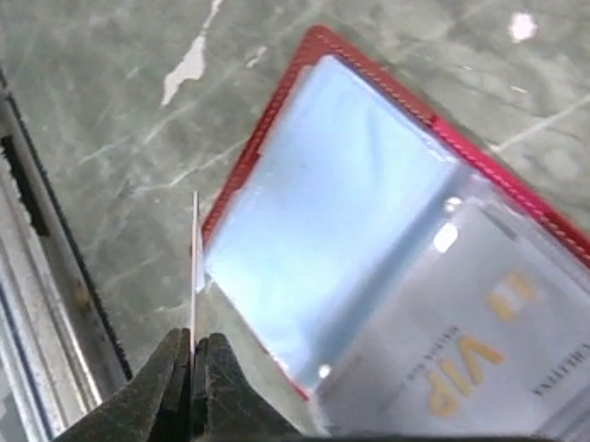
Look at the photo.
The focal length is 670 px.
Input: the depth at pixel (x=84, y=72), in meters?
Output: Roughly 0.357 meters.
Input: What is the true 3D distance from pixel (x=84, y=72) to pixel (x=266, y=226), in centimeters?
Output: Roughly 17.7 centimeters.
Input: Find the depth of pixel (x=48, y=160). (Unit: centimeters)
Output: Roughly 38.5 centimeters.
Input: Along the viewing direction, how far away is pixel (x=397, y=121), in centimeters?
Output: Roughly 20.6 centimeters.
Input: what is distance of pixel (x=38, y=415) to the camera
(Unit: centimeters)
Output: Roughly 37.8 centimeters.
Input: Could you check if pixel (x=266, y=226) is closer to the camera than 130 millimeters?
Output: Nope.
